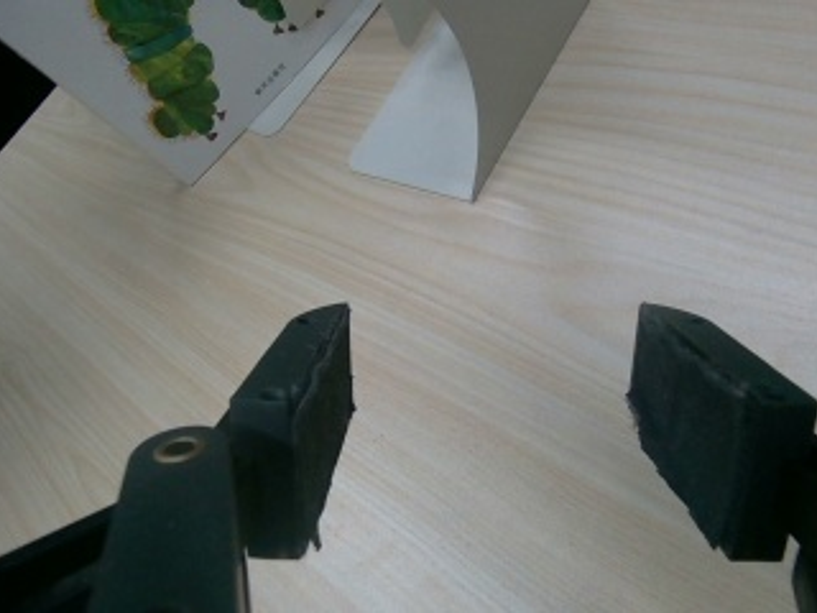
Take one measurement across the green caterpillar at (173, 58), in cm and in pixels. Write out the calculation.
True span ≈ 4.2 cm
Edges: (134, 78), (203, 43)
Apparent span = √((203 - 134)² + (78 - 43)²) = 77 px
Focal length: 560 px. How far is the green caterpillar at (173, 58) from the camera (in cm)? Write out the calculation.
Distance = focal length × true span / apparent span = 560 × 4.2 / 77 = 30.5 cm
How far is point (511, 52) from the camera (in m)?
0.242
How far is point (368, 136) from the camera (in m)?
0.303
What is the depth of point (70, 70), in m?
0.280
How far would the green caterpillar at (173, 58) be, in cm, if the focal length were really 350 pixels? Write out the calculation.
Distance = focal length × true span / apparent span = 350 × 4.2 / 77 = 19.1 cm
